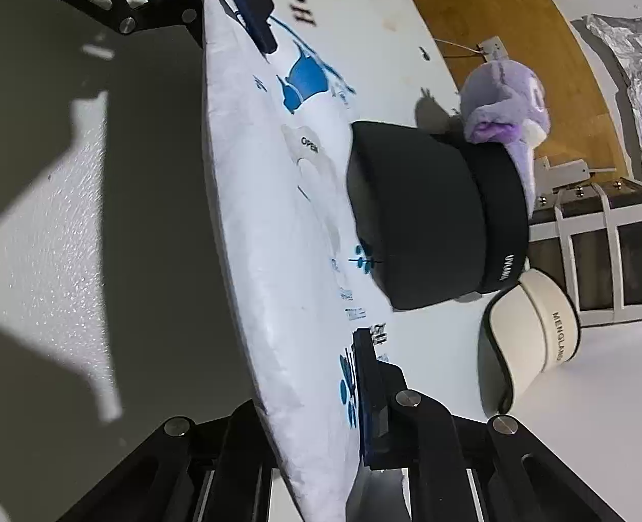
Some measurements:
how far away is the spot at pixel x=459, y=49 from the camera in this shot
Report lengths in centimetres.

87.0

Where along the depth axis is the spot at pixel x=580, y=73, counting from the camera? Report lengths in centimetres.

61.4

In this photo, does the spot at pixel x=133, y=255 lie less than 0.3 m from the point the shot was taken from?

yes

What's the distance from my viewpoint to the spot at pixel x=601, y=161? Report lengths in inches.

25.9

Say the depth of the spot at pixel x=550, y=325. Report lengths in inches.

13.2

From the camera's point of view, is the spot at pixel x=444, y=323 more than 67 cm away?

no

